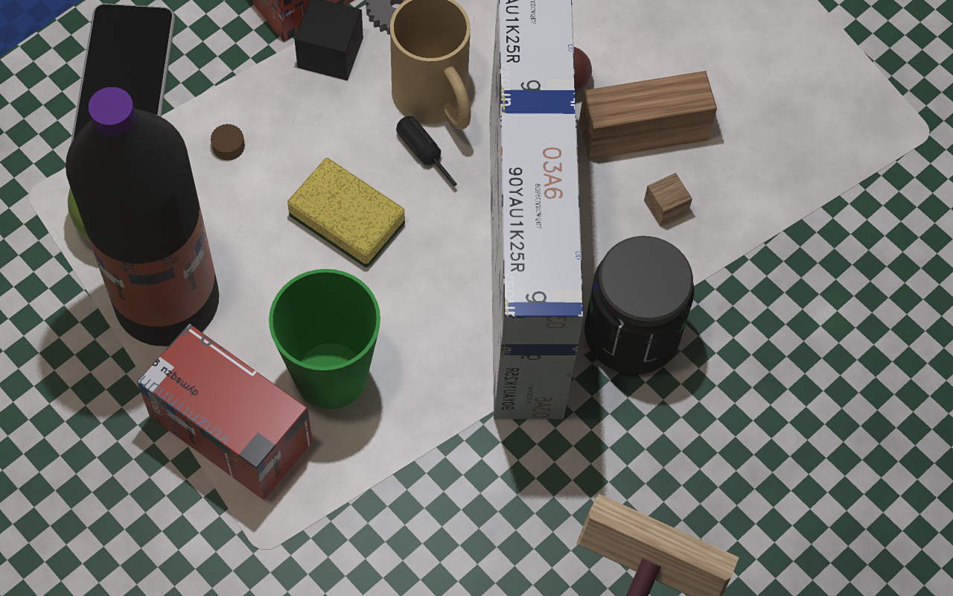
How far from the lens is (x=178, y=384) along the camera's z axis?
1.44 m

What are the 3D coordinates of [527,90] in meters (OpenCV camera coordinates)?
(0.039, -0.158, 1.408)

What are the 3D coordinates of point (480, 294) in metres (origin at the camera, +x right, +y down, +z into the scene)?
(0.003, -0.003, 1.559)

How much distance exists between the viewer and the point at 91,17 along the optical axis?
5.461ft

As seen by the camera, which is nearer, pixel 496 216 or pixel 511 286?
pixel 511 286

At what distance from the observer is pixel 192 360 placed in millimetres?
1444

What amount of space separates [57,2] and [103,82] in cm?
87.1

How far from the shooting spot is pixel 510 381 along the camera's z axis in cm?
143.8

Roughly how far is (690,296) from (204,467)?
1.352ft

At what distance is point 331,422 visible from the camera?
150.6cm

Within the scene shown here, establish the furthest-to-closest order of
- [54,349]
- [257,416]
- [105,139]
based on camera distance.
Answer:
[54,349], [257,416], [105,139]

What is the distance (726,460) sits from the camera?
59.15 inches

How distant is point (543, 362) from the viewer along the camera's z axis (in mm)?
1405

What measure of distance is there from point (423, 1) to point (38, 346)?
432 mm

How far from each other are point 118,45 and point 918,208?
0.72 meters

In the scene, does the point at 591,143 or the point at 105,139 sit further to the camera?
the point at 591,143

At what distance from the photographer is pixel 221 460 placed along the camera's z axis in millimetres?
1460
